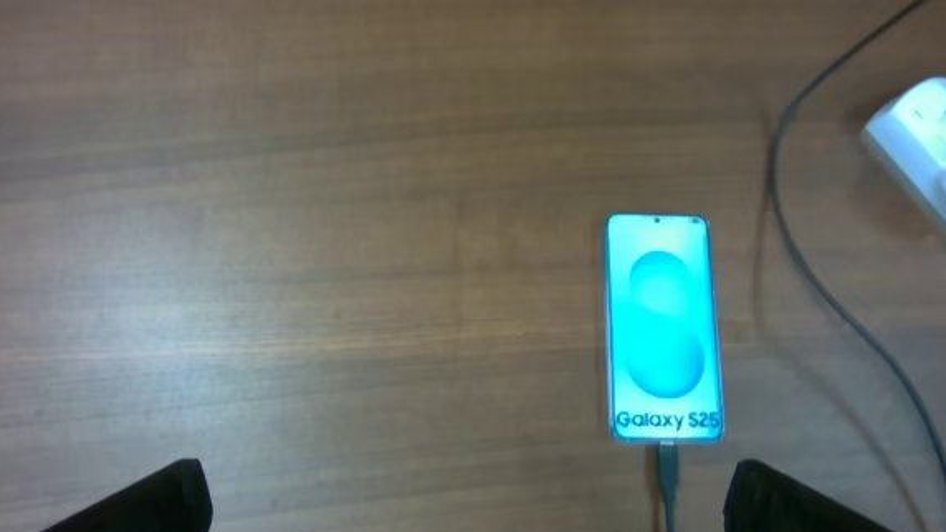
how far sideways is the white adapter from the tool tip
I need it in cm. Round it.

31 cm right

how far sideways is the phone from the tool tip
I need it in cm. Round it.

12 cm right

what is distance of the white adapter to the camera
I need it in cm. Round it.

36 cm

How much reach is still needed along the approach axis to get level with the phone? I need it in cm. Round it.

22 cm

